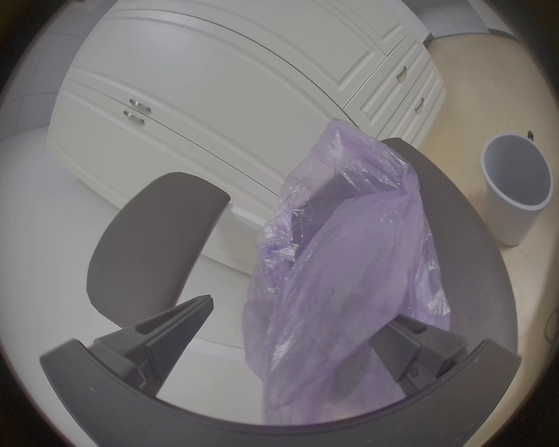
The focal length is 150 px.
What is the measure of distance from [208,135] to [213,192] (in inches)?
8.50

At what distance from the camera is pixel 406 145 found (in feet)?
0.60

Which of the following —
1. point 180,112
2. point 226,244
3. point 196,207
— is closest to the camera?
point 196,207

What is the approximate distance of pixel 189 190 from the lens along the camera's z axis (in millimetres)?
341

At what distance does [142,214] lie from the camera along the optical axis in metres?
0.25

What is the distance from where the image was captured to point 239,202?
546mm

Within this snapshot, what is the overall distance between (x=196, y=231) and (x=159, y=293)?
150mm

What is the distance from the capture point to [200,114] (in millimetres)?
382

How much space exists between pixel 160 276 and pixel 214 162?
0.39 m

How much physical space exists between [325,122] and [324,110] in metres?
0.04

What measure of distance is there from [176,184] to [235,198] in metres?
0.23

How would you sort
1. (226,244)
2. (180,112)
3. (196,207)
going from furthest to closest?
(226,244) → (180,112) → (196,207)

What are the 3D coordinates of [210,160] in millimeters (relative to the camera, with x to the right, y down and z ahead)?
(-231, -216, 458)

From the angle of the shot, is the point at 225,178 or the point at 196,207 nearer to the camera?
the point at 196,207

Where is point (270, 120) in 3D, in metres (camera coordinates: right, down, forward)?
(-0.029, -0.338, 0.431)

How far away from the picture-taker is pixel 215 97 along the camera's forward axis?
14.40 inches

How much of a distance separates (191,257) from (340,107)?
65.1 centimetres

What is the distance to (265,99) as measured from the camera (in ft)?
1.30

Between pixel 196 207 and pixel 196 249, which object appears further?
pixel 196 207

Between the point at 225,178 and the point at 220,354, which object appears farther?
the point at 225,178

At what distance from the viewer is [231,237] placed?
607 millimetres

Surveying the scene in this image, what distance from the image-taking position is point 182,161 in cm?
44.0

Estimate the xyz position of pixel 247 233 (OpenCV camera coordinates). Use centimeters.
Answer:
(-13.1, 3.7, 61.1)
